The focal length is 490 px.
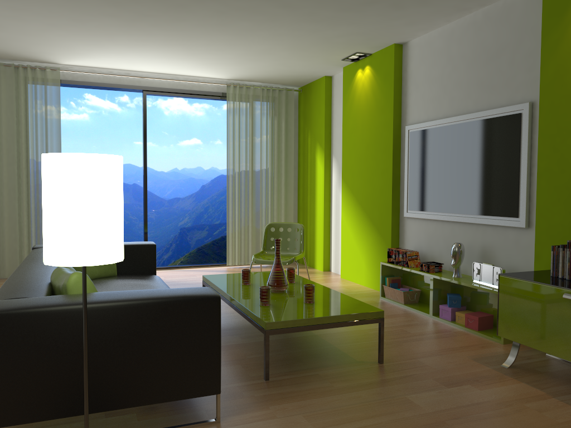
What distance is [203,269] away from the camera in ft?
22.5

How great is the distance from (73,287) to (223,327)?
5.99 feet

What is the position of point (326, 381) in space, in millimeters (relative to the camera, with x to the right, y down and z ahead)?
(240, 979, 2890)

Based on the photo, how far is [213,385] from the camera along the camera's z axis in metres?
2.34

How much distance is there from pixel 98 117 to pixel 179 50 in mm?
7534

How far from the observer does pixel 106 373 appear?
214cm

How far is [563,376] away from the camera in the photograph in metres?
2.99

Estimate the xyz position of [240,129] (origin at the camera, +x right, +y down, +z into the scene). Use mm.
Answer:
(-645, -1198, 7014)

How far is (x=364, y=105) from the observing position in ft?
18.6

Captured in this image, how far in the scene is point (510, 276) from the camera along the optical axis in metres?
3.12

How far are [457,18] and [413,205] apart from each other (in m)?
1.77

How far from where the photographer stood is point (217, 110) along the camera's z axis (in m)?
12.9

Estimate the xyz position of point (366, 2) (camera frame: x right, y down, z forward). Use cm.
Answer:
(66, -171, 400)

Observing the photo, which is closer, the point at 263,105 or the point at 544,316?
the point at 544,316

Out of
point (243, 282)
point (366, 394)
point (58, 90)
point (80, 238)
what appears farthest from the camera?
point (58, 90)

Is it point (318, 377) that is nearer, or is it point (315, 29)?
point (318, 377)

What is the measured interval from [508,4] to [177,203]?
33.5ft

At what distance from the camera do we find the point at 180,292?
233cm

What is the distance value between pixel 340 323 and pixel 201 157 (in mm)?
10454

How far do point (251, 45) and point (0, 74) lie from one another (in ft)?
10.1

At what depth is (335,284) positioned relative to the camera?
5.83 m

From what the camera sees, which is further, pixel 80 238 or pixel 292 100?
pixel 292 100

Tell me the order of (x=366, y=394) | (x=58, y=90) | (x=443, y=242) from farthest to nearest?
(x=58, y=90) → (x=443, y=242) → (x=366, y=394)
